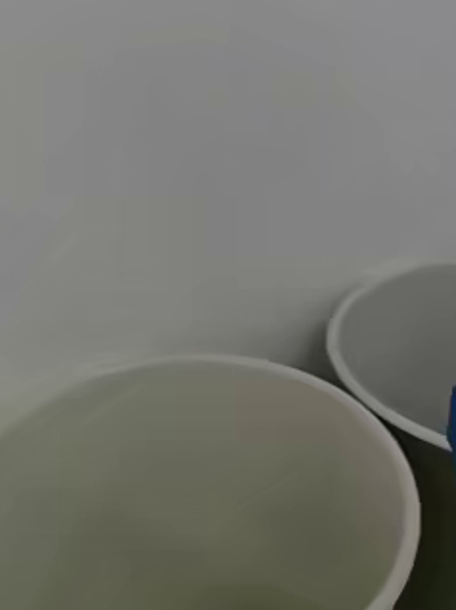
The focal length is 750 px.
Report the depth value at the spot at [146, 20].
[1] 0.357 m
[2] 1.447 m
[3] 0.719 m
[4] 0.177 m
1
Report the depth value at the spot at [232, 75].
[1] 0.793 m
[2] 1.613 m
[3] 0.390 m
3
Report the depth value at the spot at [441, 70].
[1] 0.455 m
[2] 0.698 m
1
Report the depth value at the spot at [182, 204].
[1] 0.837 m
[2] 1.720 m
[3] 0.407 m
3
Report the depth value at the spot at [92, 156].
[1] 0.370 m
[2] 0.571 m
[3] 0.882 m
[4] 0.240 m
1
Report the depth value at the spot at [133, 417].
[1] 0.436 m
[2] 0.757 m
1
